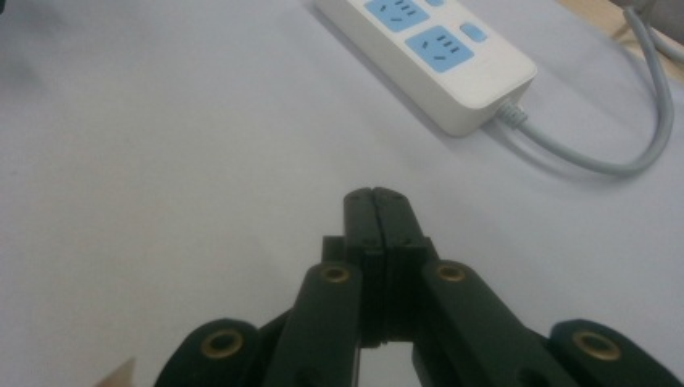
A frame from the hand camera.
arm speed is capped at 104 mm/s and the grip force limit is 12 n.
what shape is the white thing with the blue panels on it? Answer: it's a long rectangular block with rounded corners.
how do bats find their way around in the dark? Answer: most of them use echolocation, making sounds and listening for the echoes.
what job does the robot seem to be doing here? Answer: maybe reaching toward the power strip
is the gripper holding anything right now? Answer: no, its jaws are closed and there's nothing between them.
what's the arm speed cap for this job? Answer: 104 mm/s
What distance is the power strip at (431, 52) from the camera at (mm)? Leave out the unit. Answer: 222
